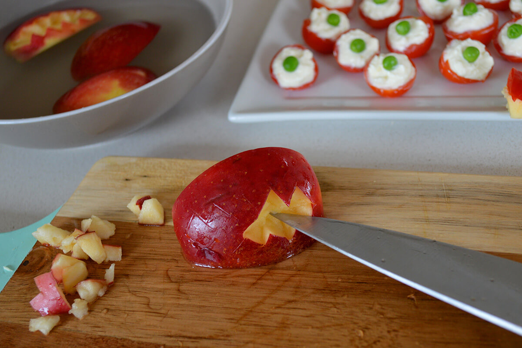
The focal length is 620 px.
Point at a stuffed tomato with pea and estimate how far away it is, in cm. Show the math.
Pixel: (465, 61)
Opposite edges: (438, 60), (493, 63)
Size in the image = √((493 − 438)² + (63 − 60)²) = 55 px
Physical size ≈ 3.2 cm
Depth = focal length × physical size ÷ size in the image = 620 × 3.2 ÷ 55 = 36.1 cm
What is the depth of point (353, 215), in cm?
31.4
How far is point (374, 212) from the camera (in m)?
0.313
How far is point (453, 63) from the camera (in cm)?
35.5
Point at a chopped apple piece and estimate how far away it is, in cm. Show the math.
Pixel: (50, 235)
Opposite edges: (32, 233), (68, 235)
Size in the image = √((68 − 32)² + (235 − 233)²) = 36 px
Physical size ≈ 1.8 cm
Depth = focal length × physical size ÷ size in the image = 620 × 1.8 ÷ 36 = 31.0 cm
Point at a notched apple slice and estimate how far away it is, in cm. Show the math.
Pixel: (47, 31)
Opposite edges: (5, 50), (95, 11)
Size in the image = √((95 − 5)² + (50 − 11)²) = 98 px
Physical size ≈ 6.3 cm
Depth = focal length × physical size ÷ size in the image = 620 × 6.3 ÷ 98 = 39.9 cm
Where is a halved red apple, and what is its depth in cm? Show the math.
Pixel: (246, 209)
Opposite edges: (179, 242), (314, 175)
Size in the image = √((314 − 179)² + (242 − 175)²) = 151 px
Physical size ≈ 7.1 cm
Depth = focal length × physical size ÷ size in the image = 620 × 7.1 ÷ 151 = 29.2 cm
